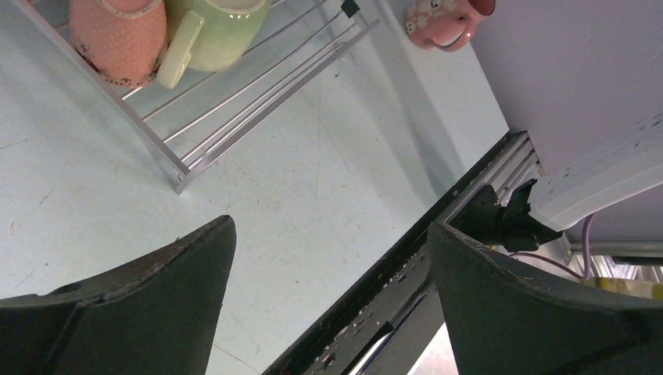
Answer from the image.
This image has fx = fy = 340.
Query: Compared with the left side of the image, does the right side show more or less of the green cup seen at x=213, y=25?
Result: less
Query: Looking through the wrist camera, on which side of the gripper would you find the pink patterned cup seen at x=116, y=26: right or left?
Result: left
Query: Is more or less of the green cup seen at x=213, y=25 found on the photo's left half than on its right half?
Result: more
